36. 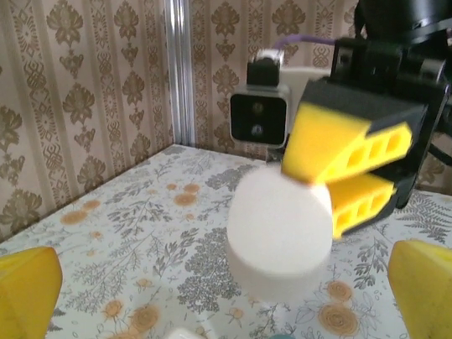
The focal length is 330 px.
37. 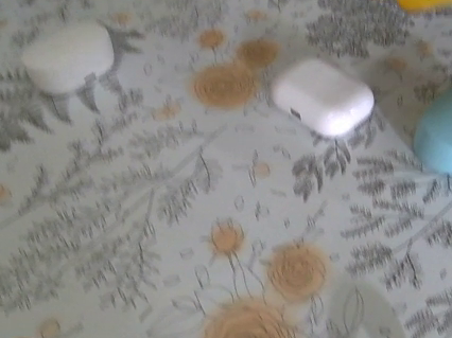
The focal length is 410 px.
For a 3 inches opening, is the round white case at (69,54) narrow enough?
yes
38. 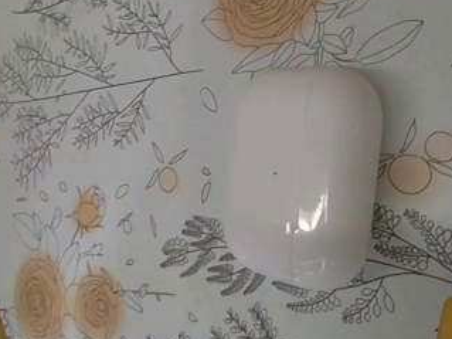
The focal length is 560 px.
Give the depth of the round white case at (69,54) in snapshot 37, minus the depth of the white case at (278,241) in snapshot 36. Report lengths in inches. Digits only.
5.8
